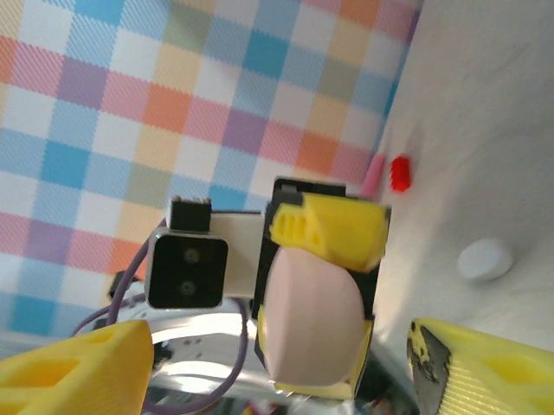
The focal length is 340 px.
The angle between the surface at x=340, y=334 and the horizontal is 85°.
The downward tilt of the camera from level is 12°.
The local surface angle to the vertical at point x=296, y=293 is 19°.
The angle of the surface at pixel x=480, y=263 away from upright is 89°.
